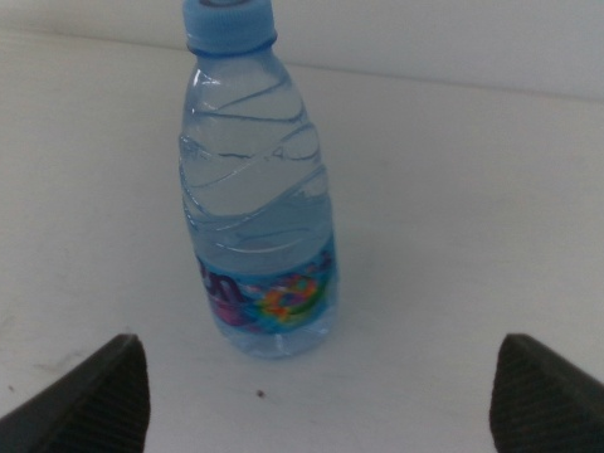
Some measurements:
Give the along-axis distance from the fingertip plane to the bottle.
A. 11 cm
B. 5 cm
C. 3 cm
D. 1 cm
A
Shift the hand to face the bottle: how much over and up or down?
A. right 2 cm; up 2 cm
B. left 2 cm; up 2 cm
B
